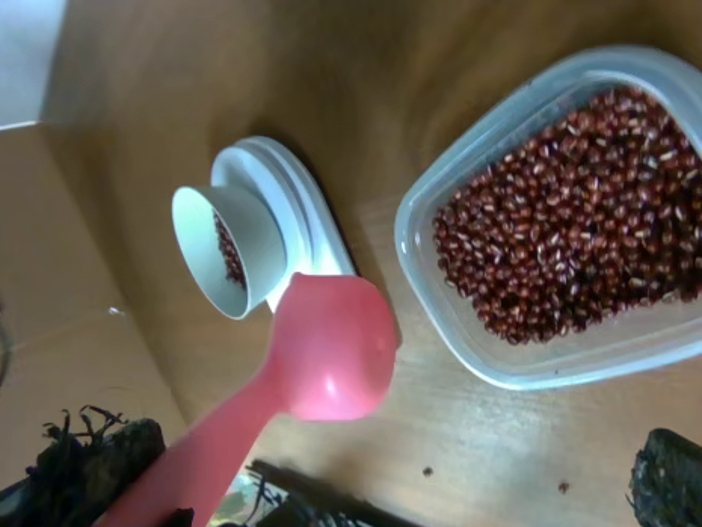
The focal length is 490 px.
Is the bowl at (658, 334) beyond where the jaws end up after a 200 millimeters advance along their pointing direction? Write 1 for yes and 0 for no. 0
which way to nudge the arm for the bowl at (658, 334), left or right Right.
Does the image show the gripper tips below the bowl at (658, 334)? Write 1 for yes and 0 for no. 1.
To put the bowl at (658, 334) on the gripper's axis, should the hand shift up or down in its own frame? Down.
